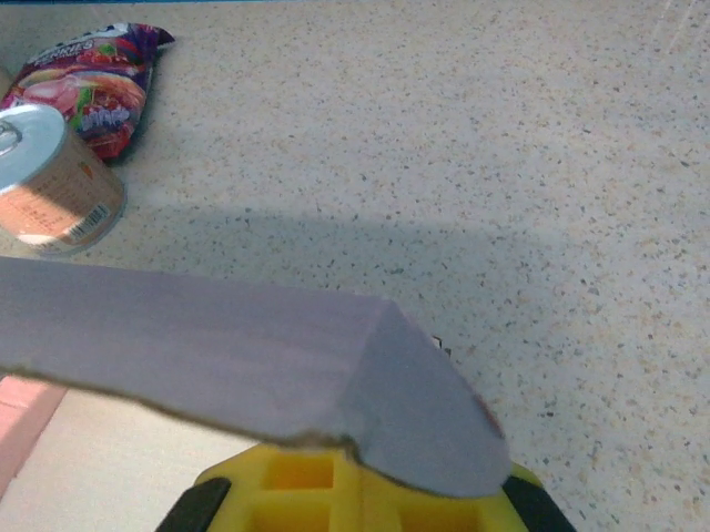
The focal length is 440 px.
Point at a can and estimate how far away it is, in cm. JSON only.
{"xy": [62, 198], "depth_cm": 25.7}
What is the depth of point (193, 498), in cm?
6.0
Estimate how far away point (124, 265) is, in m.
0.274
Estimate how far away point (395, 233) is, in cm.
25.6
